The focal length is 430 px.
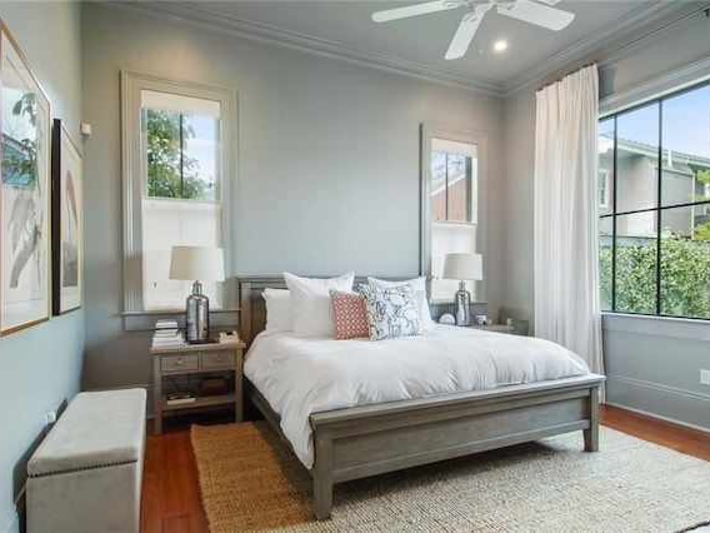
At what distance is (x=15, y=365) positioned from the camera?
5.95ft

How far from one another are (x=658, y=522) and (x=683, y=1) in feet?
11.8

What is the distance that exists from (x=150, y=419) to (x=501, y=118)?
4.74 m

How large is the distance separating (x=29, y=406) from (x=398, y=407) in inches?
66.4

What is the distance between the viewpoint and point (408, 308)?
10.8ft

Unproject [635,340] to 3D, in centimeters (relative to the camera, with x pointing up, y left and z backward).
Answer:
(-64, -241, -366)

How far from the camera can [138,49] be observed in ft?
11.6

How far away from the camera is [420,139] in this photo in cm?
463

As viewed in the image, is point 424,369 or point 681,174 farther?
point 681,174

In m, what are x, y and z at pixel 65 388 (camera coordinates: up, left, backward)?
(-0.75, 1.77, -2.73)

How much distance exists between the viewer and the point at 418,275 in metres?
4.60

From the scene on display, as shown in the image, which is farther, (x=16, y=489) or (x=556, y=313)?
(x=556, y=313)

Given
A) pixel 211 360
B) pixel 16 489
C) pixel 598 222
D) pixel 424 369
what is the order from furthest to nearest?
1. pixel 598 222
2. pixel 211 360
3. pixel 424 369
4. pixel 16 489

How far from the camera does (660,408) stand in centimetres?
346

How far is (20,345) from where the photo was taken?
187cm

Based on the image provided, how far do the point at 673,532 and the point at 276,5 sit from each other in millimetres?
4221

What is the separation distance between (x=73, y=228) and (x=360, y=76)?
292 centimetres

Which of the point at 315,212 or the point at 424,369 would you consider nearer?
the point at 424,369

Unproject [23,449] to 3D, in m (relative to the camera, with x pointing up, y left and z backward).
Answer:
(-0.77, 1.40, -1.88)

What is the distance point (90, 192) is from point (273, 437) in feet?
7.60

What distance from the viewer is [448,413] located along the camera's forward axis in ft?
7.64

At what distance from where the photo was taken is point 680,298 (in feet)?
11.3

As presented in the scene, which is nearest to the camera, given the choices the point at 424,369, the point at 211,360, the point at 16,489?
the point at 16,489
